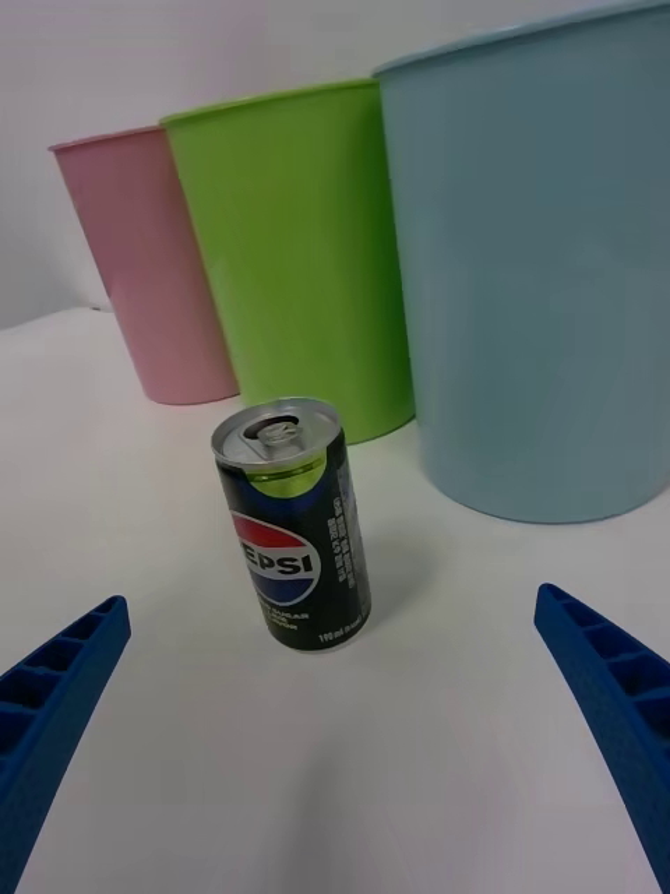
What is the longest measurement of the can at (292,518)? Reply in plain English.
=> I make the can at (292,518) about 4.4 in.
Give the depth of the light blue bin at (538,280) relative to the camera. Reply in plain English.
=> Its depth is about 9.4 in.
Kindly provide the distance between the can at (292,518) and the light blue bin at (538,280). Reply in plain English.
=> Estimated: 5.8 in.
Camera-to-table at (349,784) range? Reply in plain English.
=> Around 7.7 in.
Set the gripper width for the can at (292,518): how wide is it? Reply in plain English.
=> 2.0 in, roughly.
